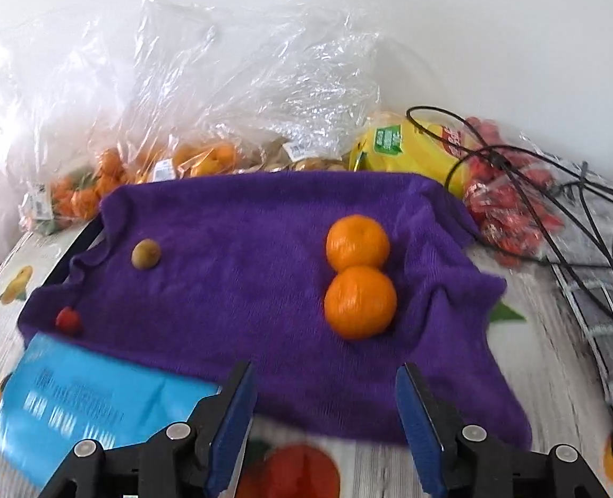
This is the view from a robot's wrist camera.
| point [164, 347] vs point [327, 95] nearer | point [164, 347] |
| range to point [51, 193] (centimeters) | 31.7 |
| point [519, 69] or point [187, 472] nearer camera | point [187, 472] |
| less depth (point [392, 127] vs point [561, 428]) | point [561, 428] |
